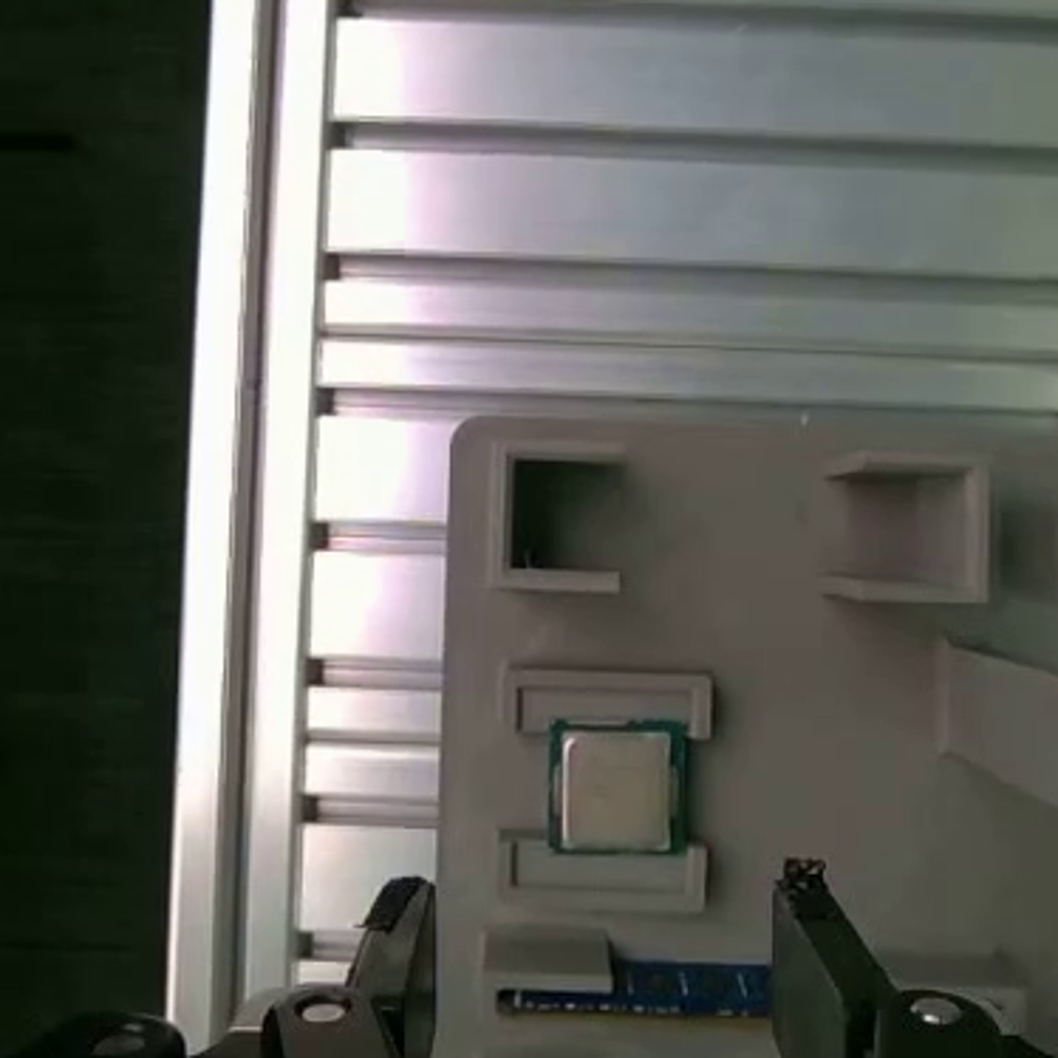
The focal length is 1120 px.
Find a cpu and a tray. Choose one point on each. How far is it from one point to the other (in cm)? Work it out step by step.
Cpu: pixel (618, 785), depth ≈ 30.5 cm
Tray: pixel (824, 725), depth ≈ 32.0 cm
Offset across the image ≈ 6.1 cm
Depth offset = 32.0 - 30.5 = 1.5 cm
Straight-line distance = √(offset across the image² + depth offset²) = √(6.1² + 1.5²) = 6.3 cm
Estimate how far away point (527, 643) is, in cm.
32.1
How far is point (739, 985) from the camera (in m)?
0.30
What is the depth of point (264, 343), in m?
0.33
